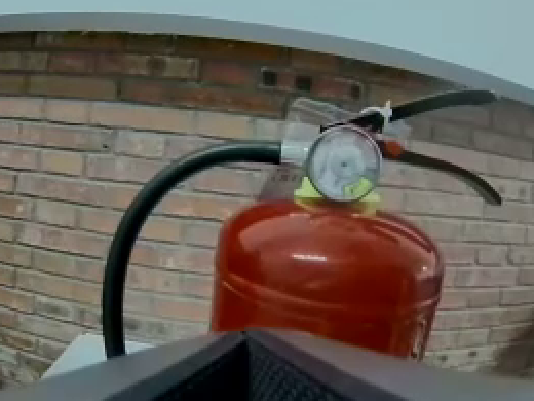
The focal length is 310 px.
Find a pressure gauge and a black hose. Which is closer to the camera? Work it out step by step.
Pressure gauge: pixel (341, 165), depth ≈ 14.8 cm
Black hose: pixel (233, 151), depth ≈ 17.9 cm
Comparison: 14.8 < 17.9
Closer: pressure gauge
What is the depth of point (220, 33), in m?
0.57
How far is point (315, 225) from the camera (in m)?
0.14
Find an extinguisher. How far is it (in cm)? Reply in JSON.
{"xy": [315, 258], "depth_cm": 12.9}
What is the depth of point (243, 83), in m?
0.65
